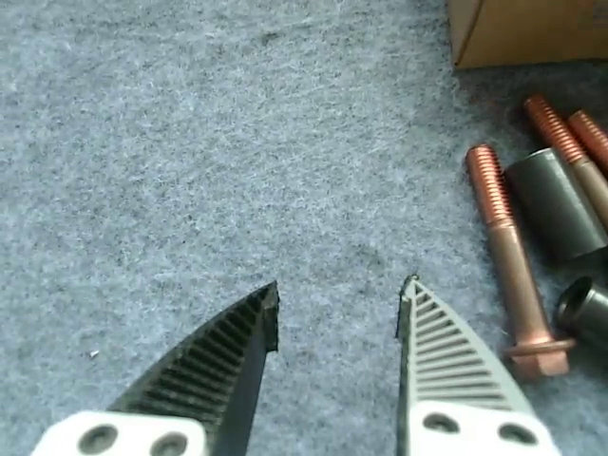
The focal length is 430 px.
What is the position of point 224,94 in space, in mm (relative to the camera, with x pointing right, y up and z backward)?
(-32, 53, -171)

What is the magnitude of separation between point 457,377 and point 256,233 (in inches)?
3.51

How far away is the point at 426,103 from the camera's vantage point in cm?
15.8

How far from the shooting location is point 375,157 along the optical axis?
0.512ft

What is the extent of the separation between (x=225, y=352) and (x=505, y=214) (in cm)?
9.7

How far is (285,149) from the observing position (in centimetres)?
16.2

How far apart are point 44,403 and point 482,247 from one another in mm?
164

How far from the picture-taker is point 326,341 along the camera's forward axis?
0.475 feet

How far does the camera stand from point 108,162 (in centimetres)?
17.2

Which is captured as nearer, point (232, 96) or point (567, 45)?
point (567, 45)

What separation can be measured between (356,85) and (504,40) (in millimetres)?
51

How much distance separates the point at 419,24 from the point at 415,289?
0.348 ft

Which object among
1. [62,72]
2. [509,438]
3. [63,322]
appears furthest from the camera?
[62,72]

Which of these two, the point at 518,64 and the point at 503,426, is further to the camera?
the point at 518,64

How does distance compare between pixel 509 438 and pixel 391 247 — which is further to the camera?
pixel 391 247

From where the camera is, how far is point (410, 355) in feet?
0.311

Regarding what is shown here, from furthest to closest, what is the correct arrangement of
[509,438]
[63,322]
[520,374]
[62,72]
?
[62,72], [63,322], [520,374], [509,438]

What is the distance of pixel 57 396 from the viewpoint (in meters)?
0.154

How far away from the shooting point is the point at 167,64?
0.583ft

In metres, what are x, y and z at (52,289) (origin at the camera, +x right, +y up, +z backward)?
(-0.095, -0.023, -0.163)

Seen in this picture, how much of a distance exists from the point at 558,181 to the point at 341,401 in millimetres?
96

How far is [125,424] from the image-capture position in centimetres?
7.4

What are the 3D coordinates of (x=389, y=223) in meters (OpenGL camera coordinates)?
(0.030, 0.001, -0.150)
